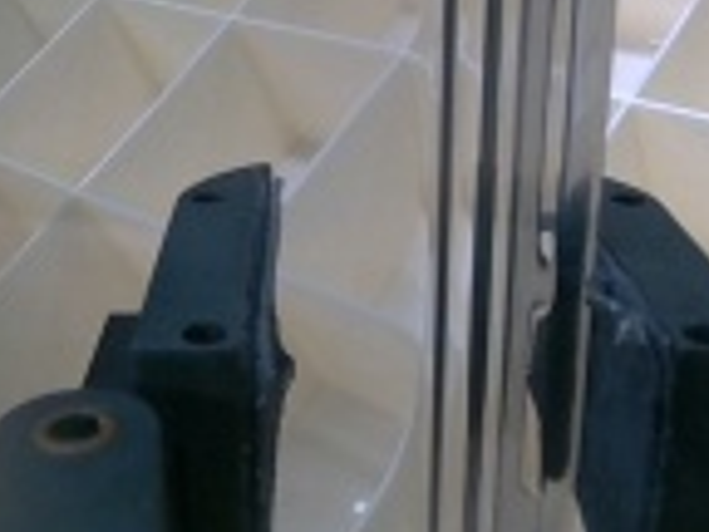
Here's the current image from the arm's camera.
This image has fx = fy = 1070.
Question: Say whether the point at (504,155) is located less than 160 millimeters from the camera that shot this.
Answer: yes

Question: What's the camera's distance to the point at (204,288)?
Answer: roughly 83 millimeters

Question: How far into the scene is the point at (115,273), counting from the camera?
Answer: roughly 256 millimeters

